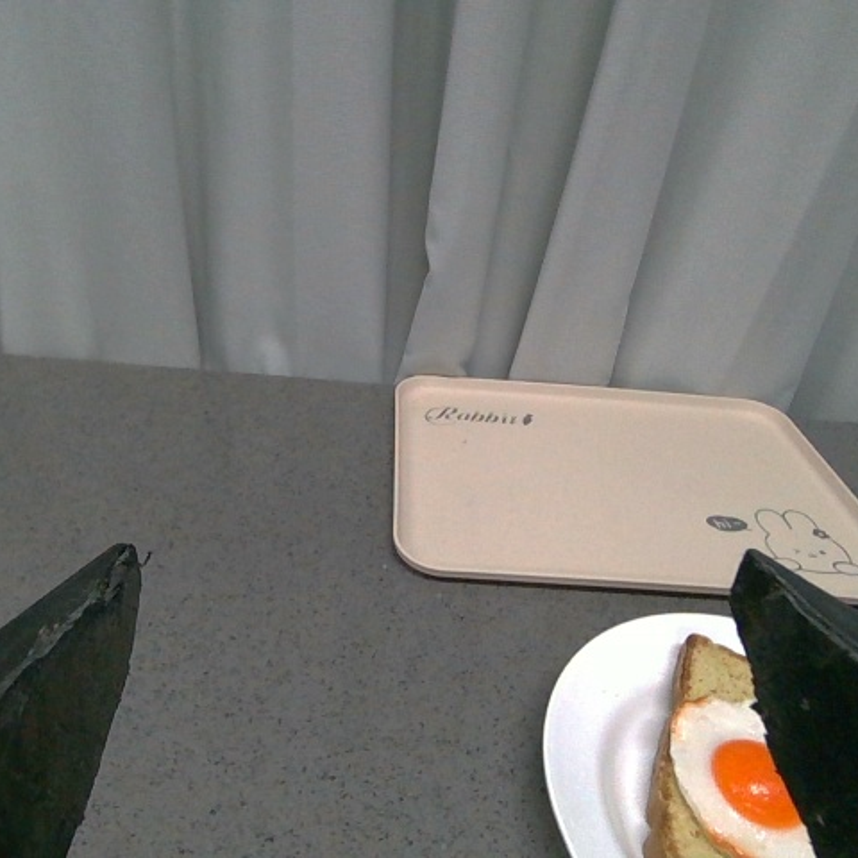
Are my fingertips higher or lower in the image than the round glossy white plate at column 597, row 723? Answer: higher
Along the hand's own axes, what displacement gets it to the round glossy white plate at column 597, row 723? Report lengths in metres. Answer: right 0.116 meters, then down 0.250 meters, then forward 0.174 meters
